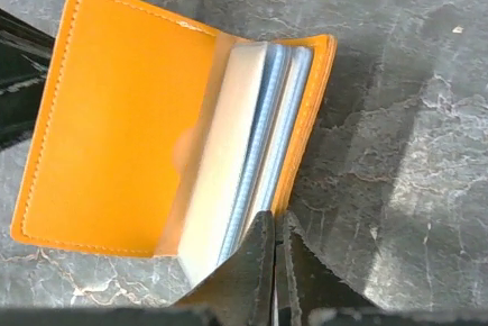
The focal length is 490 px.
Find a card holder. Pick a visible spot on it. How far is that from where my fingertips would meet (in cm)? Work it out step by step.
Where the fingertips would meet: at (276, 220), depth ~ 15.0 cm
Card holder: at (139, 60), depth ~ 17.8 cm
Forward = object depth - fingertip depth = 17.8 - 15.0 = 2.8 cm
Right of the fingertips ~ -5.0 cm
Down from the fingertips ~ -5.5 cm
Straight-line distance = sqrt(forward**2 + right**2 + down**2) = sqrt(2.8**2 + (-5.0)**2 + (-5.5)**2) = 7.9 cm
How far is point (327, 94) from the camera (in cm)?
19.0
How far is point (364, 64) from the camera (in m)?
0.18
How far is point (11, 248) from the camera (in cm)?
32.3
